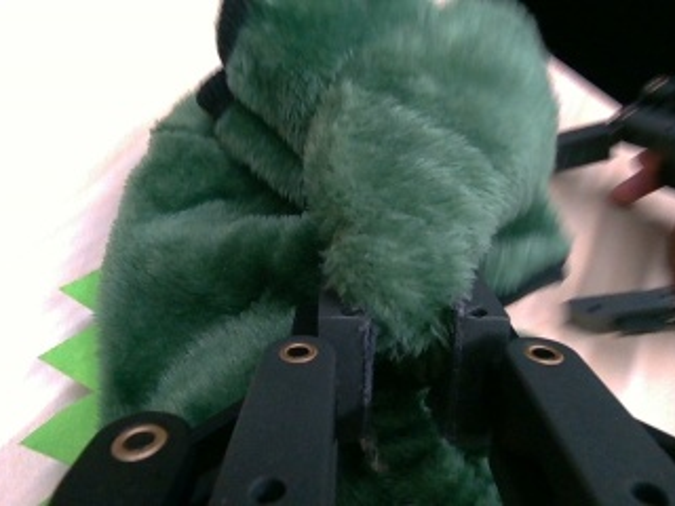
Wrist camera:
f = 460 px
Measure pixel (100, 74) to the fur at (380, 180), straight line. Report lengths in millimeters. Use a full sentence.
Going straight from pixel (100, 74) to the fur at (380, 180) covers 178 mm.
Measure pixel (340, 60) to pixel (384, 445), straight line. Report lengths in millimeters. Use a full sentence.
Going straight from pixel (340, 60) to pixel (384, 445) covers 81 mm.
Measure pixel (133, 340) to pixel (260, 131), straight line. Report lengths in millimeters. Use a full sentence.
Going straight from pixel (133, 340) to pixel (260, 131) covers 63 mm.
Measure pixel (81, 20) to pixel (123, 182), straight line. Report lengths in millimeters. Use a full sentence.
Going straight from pixel (81, 20) to pixel (123, 182) covers 98 mm.
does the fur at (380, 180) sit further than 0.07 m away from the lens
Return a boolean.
True
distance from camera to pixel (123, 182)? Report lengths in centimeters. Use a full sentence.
Along the camera's viewing axis, pixel (123, 182) is 18.4 cm out.
